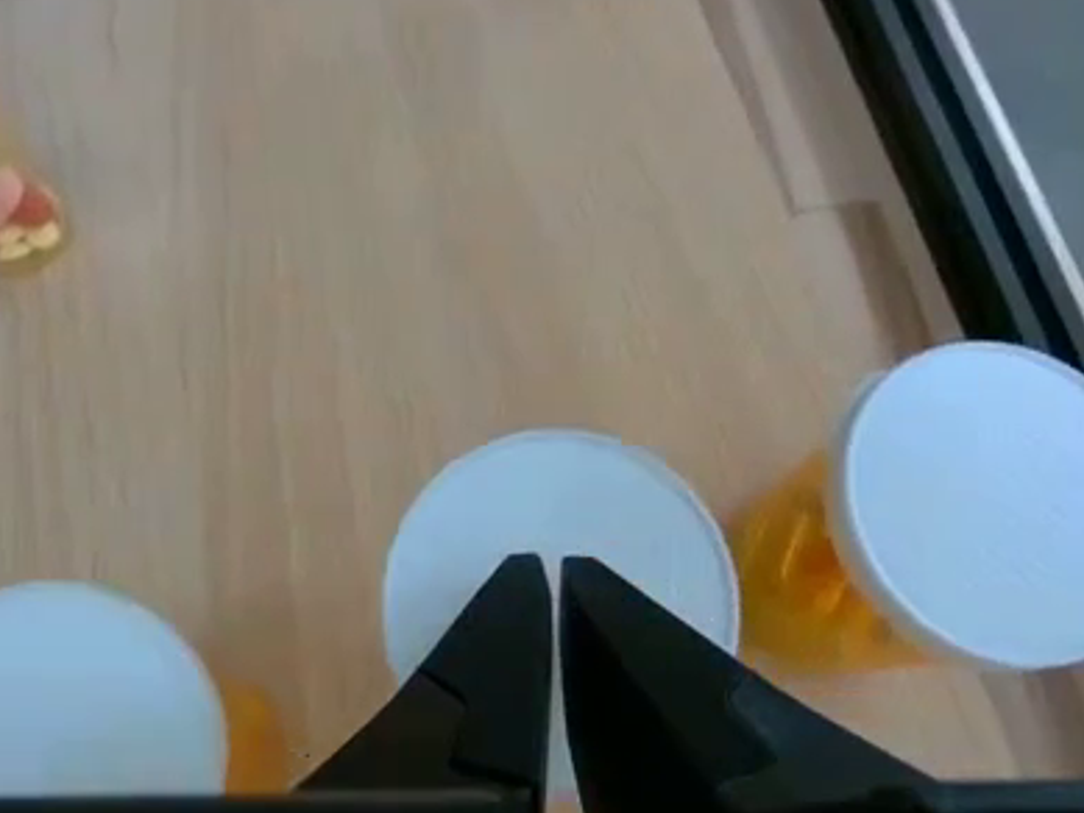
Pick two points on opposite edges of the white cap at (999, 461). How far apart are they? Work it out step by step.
True span ~ 4.5 cm
Opposite edges: (999, 343), (999, 666)
Span in the image = 666 - 343 = 323 px
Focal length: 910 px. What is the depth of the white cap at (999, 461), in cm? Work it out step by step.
Depth = focal length * true span / span in the image = 910 * 4.5 / 323 = 12.7 cm
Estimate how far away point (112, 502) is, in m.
0.182
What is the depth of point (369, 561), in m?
0.181
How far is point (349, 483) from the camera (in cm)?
18.5
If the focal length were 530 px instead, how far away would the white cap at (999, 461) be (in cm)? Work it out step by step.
Depth = focal length * true span / span in the image = 530 * 4.5 / 323 = 7.4 cm
